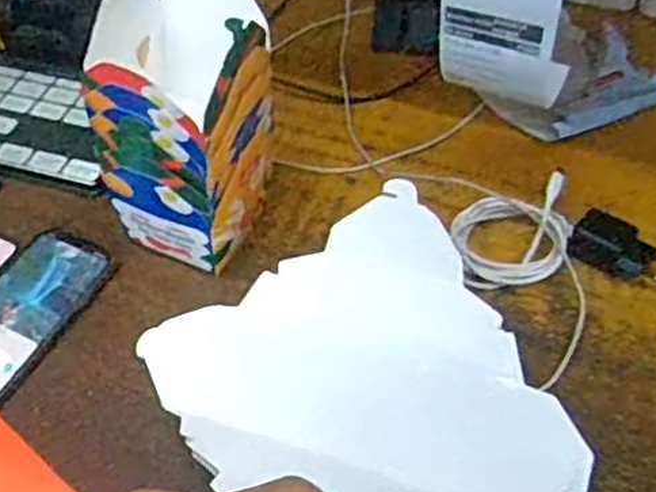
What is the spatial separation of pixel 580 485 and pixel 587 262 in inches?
7.57

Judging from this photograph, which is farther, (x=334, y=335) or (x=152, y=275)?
(x=152, y=275)

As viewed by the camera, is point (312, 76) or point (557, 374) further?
point (312, 76)

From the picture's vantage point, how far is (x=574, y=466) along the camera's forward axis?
0.540 m

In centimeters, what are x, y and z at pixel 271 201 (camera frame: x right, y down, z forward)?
(-5.0, -3.9, 71.4)

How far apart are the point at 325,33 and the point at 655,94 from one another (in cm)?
32.0

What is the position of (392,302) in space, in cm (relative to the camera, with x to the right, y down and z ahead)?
(4.6, 4.2, 59.5)

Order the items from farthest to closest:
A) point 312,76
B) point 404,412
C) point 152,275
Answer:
point 312,76
point 152,275
point 404,412

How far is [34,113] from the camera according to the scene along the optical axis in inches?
31.67

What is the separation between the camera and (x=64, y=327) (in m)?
0.628

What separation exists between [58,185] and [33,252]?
82 mm

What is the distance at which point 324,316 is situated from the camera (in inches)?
23.79

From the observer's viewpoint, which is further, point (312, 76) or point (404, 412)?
point (312, 76)

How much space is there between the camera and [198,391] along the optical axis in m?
0.589

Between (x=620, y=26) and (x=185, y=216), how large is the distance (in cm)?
47.3

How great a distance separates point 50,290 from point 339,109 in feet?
1.035

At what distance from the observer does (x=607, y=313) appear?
629 mm

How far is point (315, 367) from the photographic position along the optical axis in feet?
1.940

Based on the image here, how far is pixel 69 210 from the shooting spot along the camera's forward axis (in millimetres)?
705

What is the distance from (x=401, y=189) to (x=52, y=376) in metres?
0.294

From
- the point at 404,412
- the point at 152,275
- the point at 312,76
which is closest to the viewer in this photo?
the point at 404,412

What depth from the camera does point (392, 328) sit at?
59.3 cm

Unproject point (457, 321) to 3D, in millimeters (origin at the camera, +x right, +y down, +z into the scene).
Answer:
(92, 55, 588)
